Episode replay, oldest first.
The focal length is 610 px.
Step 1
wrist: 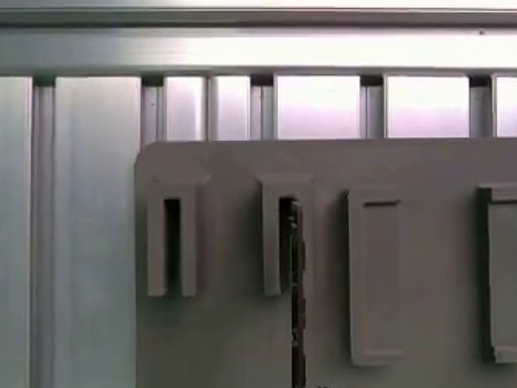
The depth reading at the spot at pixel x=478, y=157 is 8.4 in.
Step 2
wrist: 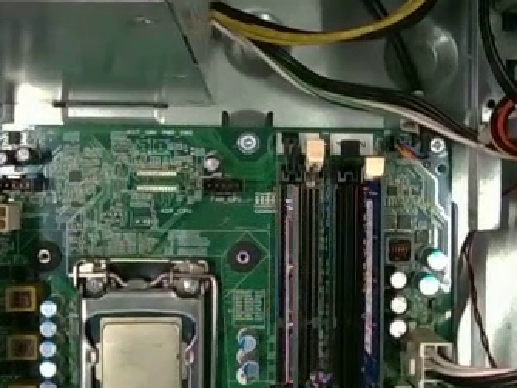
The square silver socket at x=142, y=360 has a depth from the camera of 9.0 in.
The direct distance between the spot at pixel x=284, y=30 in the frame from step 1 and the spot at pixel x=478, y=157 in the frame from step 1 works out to 3.2 in.
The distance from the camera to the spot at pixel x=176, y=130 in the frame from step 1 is 8.6 in.
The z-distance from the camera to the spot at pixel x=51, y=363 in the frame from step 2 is 8.9 in.
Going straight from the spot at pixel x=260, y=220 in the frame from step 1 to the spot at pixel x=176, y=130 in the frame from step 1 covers 1.7 in.
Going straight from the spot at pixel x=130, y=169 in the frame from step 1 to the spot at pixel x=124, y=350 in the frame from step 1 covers 2.5 in.
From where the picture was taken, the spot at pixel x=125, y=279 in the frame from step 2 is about 9.1 in away.
